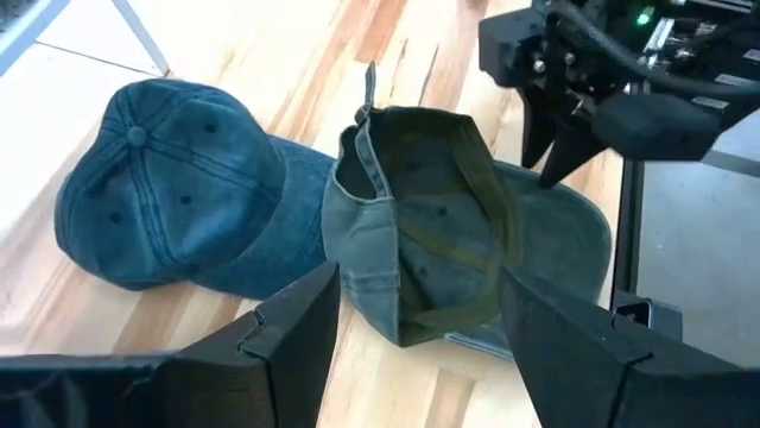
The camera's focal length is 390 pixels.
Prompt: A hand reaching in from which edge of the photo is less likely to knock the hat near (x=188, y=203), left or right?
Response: Right

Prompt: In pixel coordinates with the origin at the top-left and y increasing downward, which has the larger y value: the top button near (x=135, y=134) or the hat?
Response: The hat

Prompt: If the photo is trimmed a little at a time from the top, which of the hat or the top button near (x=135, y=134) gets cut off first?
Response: The top button

